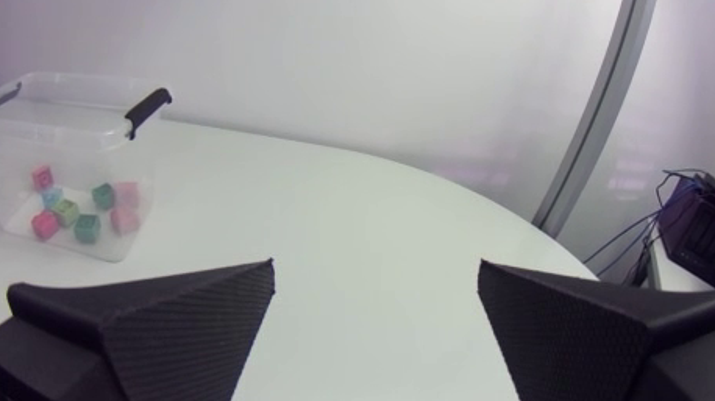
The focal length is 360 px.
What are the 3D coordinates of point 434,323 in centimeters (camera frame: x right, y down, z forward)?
(9.2, 15.2, 41.0)

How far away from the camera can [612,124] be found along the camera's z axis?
538mm

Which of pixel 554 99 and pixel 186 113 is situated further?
pixel 554 99

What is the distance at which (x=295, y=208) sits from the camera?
552 millimetres

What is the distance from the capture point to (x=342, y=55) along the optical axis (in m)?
0.696

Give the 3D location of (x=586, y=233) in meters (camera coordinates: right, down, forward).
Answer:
(0.787, 0.126, 1.046)

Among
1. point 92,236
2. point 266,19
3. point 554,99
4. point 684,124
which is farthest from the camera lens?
point 684,124

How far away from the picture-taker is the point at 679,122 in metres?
0.838

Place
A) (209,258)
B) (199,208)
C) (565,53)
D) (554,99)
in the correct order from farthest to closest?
(554,99) > (565,53) > (199,208) > (209,258)

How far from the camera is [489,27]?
2.224ft

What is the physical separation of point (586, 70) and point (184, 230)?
95.2 cm

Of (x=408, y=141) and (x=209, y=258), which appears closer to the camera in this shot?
(x=209, y=258)

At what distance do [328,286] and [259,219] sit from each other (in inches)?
6.05

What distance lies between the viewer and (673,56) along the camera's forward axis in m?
0.712

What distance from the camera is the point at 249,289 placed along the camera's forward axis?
0.086 meters

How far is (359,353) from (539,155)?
2.494ft

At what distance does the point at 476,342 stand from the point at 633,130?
92.2cm

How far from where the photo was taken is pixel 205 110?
730mm

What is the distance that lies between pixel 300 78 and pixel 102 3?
52.5cm

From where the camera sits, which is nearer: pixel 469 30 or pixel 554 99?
pixel 469 30

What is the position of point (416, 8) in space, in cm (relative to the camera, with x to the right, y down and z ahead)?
(11.7, -39.6, 65.1)

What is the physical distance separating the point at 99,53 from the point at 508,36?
3.146ft

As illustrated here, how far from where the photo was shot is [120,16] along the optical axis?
58.5 cm
